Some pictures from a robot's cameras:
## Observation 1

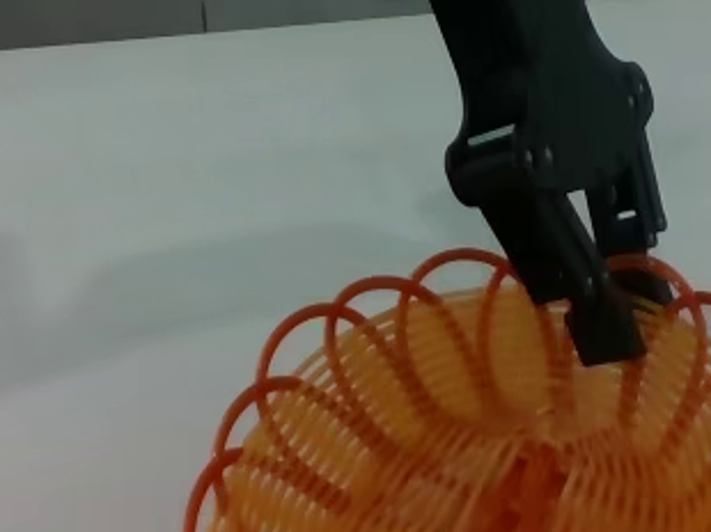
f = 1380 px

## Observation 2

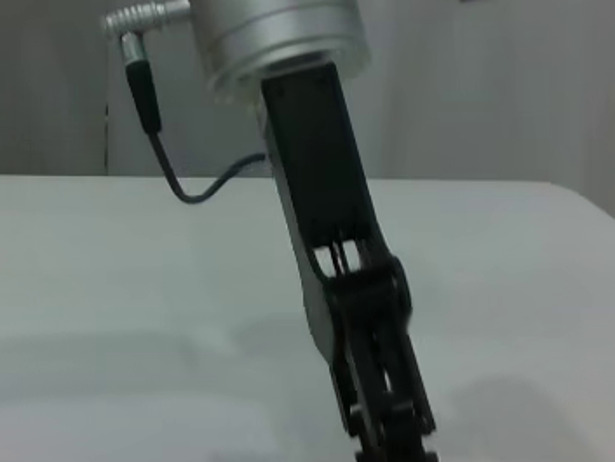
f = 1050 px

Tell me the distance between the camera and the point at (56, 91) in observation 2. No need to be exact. About 188 cm.
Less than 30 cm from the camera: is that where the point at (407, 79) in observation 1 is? No.
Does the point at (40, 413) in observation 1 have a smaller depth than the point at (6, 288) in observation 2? Yes.
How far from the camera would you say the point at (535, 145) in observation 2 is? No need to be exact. About 101 cm.
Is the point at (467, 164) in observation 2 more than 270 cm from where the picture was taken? No.
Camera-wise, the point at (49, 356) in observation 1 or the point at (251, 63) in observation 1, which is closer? The point at (49, 356) in observation 1.
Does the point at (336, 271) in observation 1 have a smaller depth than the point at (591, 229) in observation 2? Yes.
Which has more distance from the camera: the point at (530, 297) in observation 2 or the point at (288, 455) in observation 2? The point at (530, 297) in observation 2.
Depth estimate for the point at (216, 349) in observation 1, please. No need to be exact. About 49 cm.
